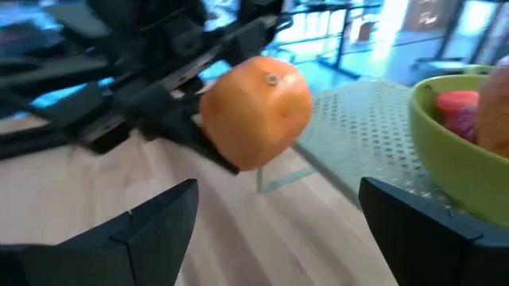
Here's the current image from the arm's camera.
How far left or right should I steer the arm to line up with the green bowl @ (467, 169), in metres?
About 0.11 m to the right.
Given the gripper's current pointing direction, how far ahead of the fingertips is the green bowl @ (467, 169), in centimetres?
About 3 cm, forward only.
